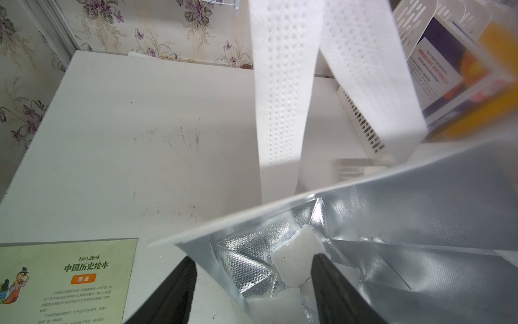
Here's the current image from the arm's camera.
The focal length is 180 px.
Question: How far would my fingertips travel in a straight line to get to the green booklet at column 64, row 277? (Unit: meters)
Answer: 0.340 metres.

